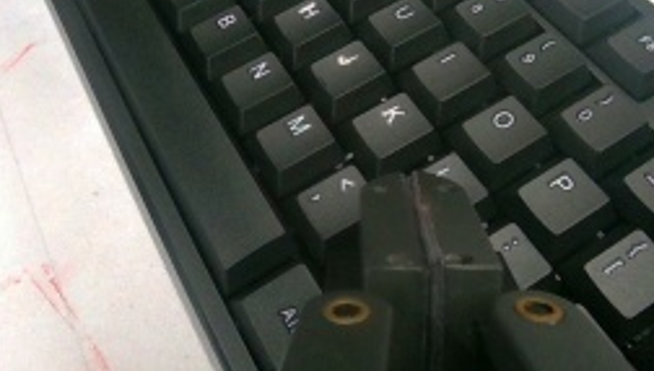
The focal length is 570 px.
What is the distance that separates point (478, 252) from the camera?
7.4 centimetres

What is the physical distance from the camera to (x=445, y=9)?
139 mm

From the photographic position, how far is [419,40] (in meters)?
0.132

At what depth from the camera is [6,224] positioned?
145 millimetres

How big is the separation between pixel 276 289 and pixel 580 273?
0.057 metres

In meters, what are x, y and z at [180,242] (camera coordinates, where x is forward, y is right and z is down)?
(0.121, -0.031, 0.012)

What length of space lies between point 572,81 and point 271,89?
0.067m

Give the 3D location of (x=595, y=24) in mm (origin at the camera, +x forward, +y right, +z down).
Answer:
(128, 63, -38)

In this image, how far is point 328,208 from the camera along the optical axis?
0.114 meters

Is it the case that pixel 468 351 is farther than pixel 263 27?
No

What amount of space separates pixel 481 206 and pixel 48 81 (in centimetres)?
12.8

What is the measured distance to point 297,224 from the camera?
0.118 metres

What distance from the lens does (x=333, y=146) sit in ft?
0.400

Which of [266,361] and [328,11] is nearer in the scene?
[266,361]

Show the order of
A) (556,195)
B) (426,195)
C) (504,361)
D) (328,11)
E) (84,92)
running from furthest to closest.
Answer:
(84,92)
(328,11)
(556,195)
(426,195)
(504,361)

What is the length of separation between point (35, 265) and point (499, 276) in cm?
11.4

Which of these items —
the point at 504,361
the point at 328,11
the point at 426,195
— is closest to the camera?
the point at 504,361

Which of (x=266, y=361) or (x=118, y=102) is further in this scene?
(x=118, y=102)

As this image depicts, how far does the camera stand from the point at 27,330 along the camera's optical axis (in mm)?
131

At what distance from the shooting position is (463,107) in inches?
4.87

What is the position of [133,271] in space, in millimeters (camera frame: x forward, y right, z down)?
(135, -45, 20)

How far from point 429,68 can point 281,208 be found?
46 mm
